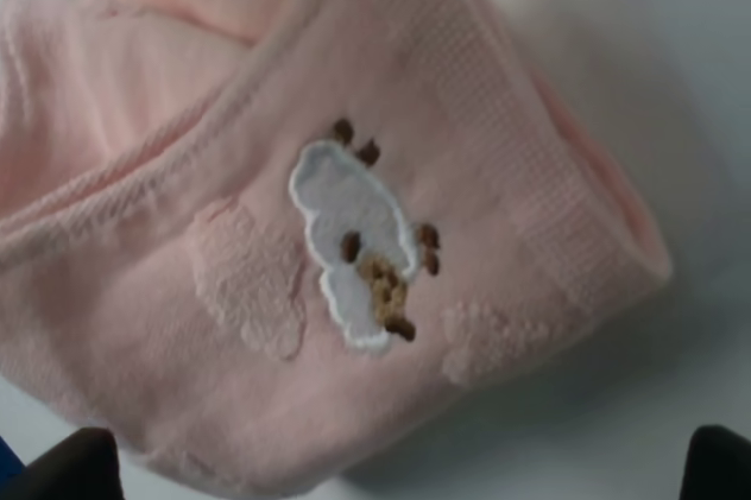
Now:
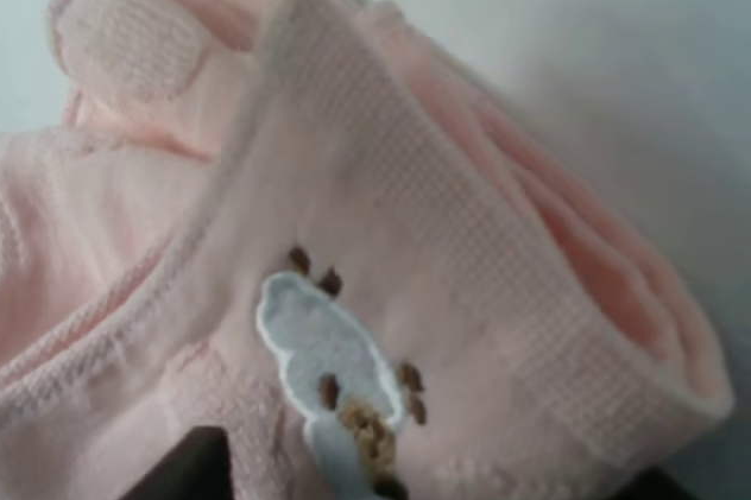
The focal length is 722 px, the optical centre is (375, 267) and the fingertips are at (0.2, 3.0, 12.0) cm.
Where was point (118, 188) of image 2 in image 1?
[138, 52]
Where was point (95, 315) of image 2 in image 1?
[126, 164]
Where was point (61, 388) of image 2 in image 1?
[92, 227]
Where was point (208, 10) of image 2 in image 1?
out of view
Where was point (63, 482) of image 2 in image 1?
[89, 311]
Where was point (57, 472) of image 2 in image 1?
[84, 301]
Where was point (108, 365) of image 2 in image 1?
[139, 210]
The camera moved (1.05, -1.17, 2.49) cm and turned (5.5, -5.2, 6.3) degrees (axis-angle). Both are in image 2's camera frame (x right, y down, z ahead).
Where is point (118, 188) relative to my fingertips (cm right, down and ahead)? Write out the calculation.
Same point in image 1: (138, 52)
Lens distortion: small
Without the rotation = (138, 52) rotated by (-5.5, 5.2, -6.3) degrees = (196, 152)
Shift in x = 196 - 118 = 78 px
Pixels from centre = 196 - 375 = -179 px
Depth = (focal length * move right - pixels from centre * move ahead) / shift = (722 * 1.05 - (-179) * 2.49) / 78 = (758.1 - (-445.71)) / 78 = 1203.81 / 78 = 15.4 cm
Right of the camera = (x - centre x) * depth / focal length = (118 - 375) * 15.4 / 722 = -5.5 cm
Down from the camera = (y - centre y) * depth / focal length = (188 - 267) * 15.4 / 722 = -1.7 cm
Offset = (right, down, depth) - fingertips = (-5.5, -1.7, 15.4) - (0.2, 3.0, 12.0) = (-5.7, -4.7, 3.4) cm
Between the fingers? no
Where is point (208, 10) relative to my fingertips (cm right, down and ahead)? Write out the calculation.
Same point in image 1: out of view, so can't triangulate
Estimated depth ~ 14.4 cm
Right of the camera = (x - centre x) * depth / focal length = (208 - 375) * 14.4 / 722 = -3.3 cm
Down from the camera = (y - centre y) * depth / focal length = (10 - 267) * 14.4 / 722 = -5.1 cm
Offset = (right, down, depth) - fingertips = (-3.3, -5.1, 14.4) - (0.2, 3.0, 12.0) = (-3.5, -8.1, 2.4) cm
Between the fingers? no
